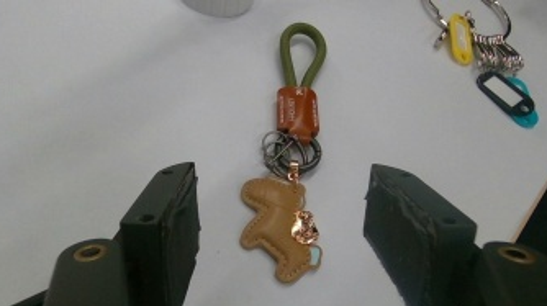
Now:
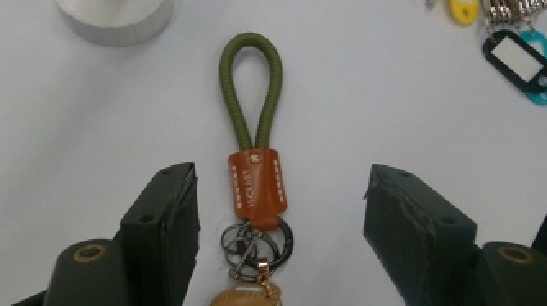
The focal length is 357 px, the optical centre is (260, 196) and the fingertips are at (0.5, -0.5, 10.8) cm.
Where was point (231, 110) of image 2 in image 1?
[285, 64]
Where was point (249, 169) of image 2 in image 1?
[294, 97]
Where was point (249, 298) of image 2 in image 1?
[278, 187]
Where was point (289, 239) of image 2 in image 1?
[318, 152]
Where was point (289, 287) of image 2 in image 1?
[312, 193]
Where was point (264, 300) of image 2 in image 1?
[291, 192]
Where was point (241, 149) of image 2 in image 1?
[289, 86]
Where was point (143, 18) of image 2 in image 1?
out of view
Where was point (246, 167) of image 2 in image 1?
[292, 96]
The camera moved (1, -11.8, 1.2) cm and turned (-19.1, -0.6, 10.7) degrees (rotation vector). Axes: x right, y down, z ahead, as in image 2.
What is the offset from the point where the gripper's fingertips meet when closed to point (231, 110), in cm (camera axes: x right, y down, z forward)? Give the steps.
Same point in image 1: (285, 64)
Lens distortion: small
Without the rotation = (285, 64) rotated by (19.1, 0.6, -10.7) degrees = (251, -100)
Parallax in y = -100 - 110 = -210 px
Pixels from centre = -100 - 196 = -296 px
Depth = (focal length * move down - pixels from centre * move ahead) / parallax = (357 * (-11.8) - (-296) * 1.2) / (-210) = (-4212.6 - (-355.2)) / (-210) = -3857.4 / (-210) = 18.4 cm
Right of the camera = (x - centre x) * depth / focal length = (231 - 260) * 18.4 / 357 = -1.5 cm
Down from the camera = (y - centre y) * depth / focal length = (110 - 196) * 18.4 / 357 = -4.4 cm
From the fingertips = (right, down, depth) - fingertips = (-1.5, -4.4, 18.4) - (0.5, -0.5, 10.8) = (-2.0, -3.9, 7.6) cm
Between the fingers? no
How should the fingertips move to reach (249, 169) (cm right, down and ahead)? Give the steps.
Same point in image 1: (294, 97)
Lens distortion: small
Without the rotation = (294, 97) rotated by (19.1, 0.6, -10.7) degrees = (269, -56)
Parallax in y = -56 - 169 = -225 px
Pixels from centre = -56 - 196 = -252 px
Depth = (focal length * move down - pixels from centre * move ahead) / parallax = (357 * (-11.8) - (-252) * 1.2) / (-225) = (-4212.6 - (-302.4)) / (-225) = -3910.2 / (-225) = 17.4 cm
Right of the camera = (x - centre x) * depth / focal length = (249 - 260) * 17.4 / 357 = -0.5 cm
Down from the camera = (y - centre y) * depth / focal length = (169 - 196) * 17.4 / 357 = -1.3 cm
From the fingertips = (right, down, depth) - fingertips = (-0.5, -1.3, 17.4) - (0.5, -0.5, 10.8) = (-1.0, -0.8, 6.6) cm
Between the fingers? no
